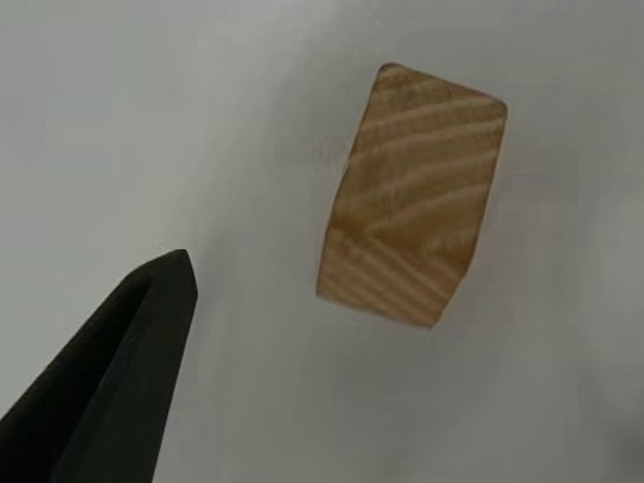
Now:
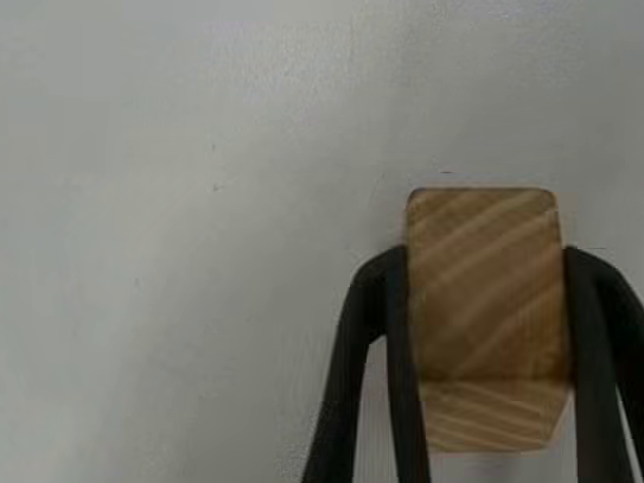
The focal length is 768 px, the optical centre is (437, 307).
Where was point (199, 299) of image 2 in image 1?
[171, 190]
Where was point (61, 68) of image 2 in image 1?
out of view
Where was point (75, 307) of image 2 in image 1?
[59, 197]
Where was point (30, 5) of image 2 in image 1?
out of view
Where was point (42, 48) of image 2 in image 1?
out of view
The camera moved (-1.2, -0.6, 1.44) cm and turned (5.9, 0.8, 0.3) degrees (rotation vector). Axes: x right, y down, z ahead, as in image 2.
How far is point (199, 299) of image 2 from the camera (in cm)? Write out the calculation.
Match in image 1: (171, 190)
Lens distortion: small
Without the rotation = (171, 190) rotated by (-5.9, -0.8, -0.3) degrees = (161, 271)
Parallax in x = 161 - 199 = -38 px
Pixels from centre = 161 - 437 = -276 px
Depth = (focal length × move right - pixels from centre × move ahead) / parallax = (768 × (-1.2) - (-276) × 1.44) / (-38) = (-921.6 - (-397.44)) / (-38) = -524.16 / (-38) = 13.8 cm
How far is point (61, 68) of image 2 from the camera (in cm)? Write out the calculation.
Match in image 1: out of view, so can't triangulate
Depth ≈ 12.8 cm
